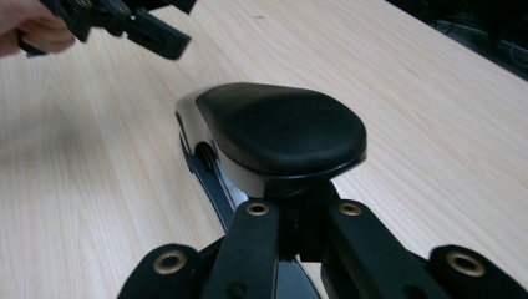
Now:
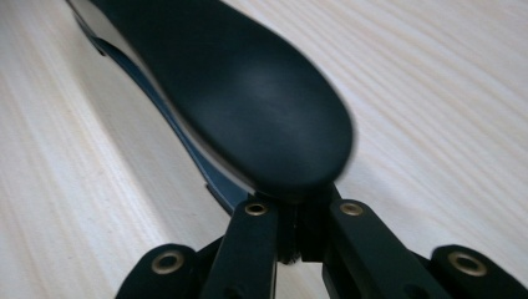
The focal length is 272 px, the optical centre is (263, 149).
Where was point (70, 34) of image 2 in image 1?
[168, 152]
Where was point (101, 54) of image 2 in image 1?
[190, 171]
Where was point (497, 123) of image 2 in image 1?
hidden
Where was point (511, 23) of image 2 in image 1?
[491, 186]
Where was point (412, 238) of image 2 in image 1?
out of view
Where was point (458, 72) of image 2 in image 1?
[456, 222]
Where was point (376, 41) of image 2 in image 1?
[395, 188]
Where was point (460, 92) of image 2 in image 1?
[458, 239]
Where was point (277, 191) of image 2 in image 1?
on the gripper
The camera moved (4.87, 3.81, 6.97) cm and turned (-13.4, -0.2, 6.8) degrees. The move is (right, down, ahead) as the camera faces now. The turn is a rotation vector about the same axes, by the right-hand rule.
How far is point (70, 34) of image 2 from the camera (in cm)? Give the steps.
Same point in image 1: (168, 152)
Lens distortion: small
Corrected for the turn = (168, 152) rotated by (13.4, 0.2, -6.8) degrees = (164, 99)
Shift in x = 164 - 70 = 94 px
Pixels from centre = 164 - 263 = -99 px
Depth = (focal length · move right - pixels from centre · move ahead) / shift = (272 · 4.87 - (-99) · 6.97) / 94 = (1324.64 - (-690.03)) / 94 = 2014.67 / 94 = 21.4 cm
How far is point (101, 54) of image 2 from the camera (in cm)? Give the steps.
Same point in image 1: (190, 171)
Lens distortion: small
Corrected for the turn = (190, 171) rotated by (13.4, 0.2, -6.8) degrees = (190, 116)
Shift in x = 190 - 101 = 89 px
Pixels from centre = 190 - 263 = -73 px
Depth = (focal length · move right - pixels from centre · move ahead) / shift = (272 · 4.87 - (-73) · 6.97) / 89 = (1324.64 - (-508.81)) / 89 = 1833.45 / 89 = 20.6 cm
